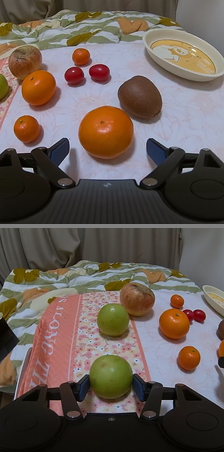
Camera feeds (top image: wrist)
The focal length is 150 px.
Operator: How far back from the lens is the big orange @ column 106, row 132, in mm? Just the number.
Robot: 135
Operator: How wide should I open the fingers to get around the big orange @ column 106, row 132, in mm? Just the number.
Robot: 57
